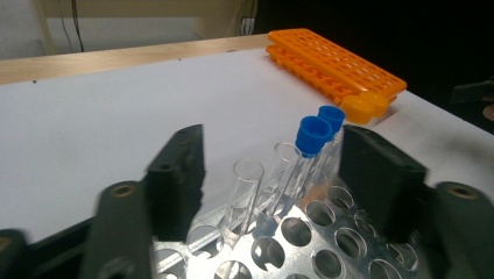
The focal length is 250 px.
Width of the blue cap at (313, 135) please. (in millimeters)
19 mm
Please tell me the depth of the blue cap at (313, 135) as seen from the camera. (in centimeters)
12.7 cm
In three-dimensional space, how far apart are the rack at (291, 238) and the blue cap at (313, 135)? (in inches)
2.4 in
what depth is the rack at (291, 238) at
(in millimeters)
143 mm
